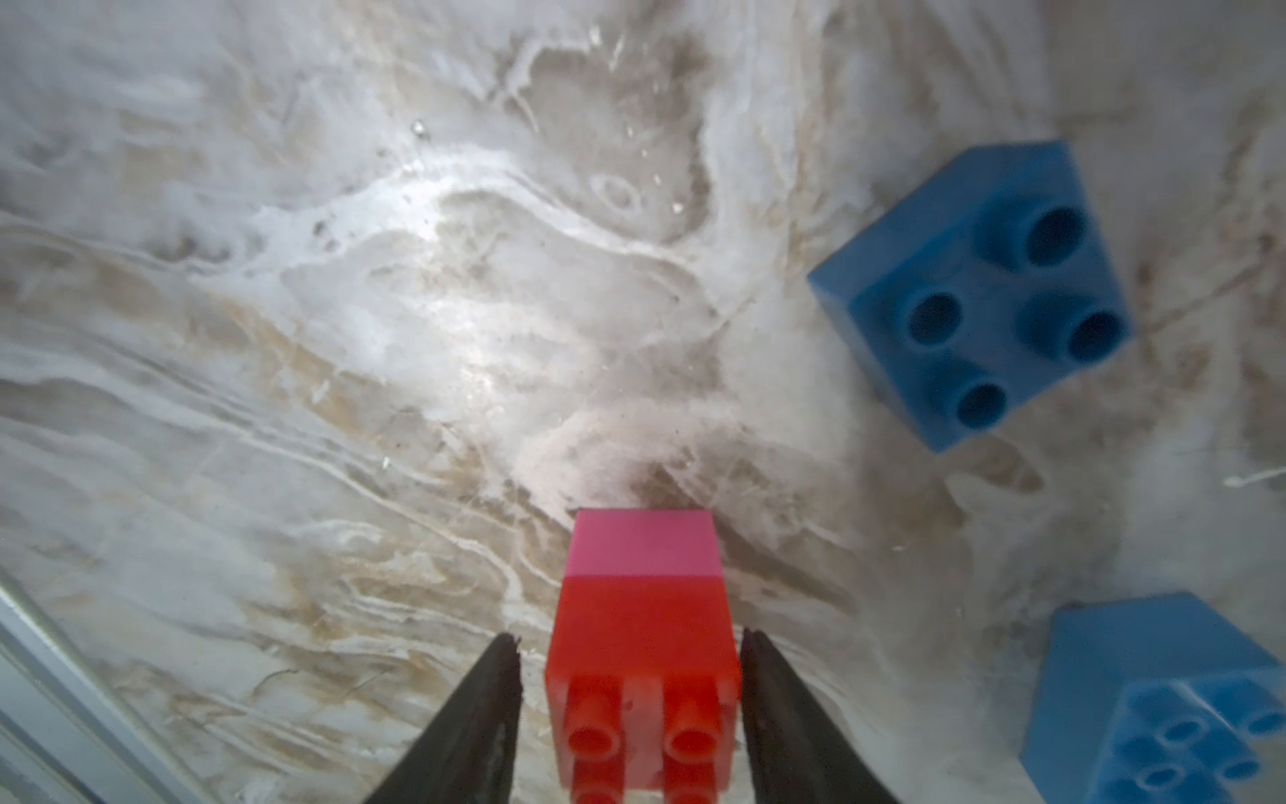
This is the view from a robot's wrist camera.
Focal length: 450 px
The object referred to as the pink square brick @ (644, 543) is roughly 31 millimetres long.
The estimated width of the pink square brick @ (644, 543) is 15 millimetres.
Between the pink square brick @ (644, 543) and the small blue square brick @ (975, 299), the greater distance from the camera belongs to the pink square brick.
In this image, the depth of the long light-blue brick @ (1169, 702) is roughly 98 millimetres.
The camera is separated from the small red square brick @ (644, 668) by 75 millimetres.
